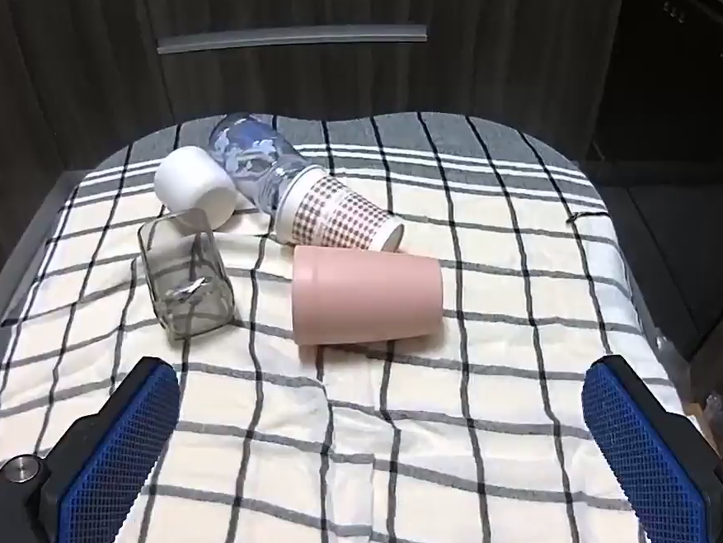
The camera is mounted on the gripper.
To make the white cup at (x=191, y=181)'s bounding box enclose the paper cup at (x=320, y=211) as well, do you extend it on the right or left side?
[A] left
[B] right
B
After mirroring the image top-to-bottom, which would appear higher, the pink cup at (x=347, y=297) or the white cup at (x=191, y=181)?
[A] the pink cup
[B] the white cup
A
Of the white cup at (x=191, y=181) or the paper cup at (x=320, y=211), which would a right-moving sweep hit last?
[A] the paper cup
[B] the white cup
A
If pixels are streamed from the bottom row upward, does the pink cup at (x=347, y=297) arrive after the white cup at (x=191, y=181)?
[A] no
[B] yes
A
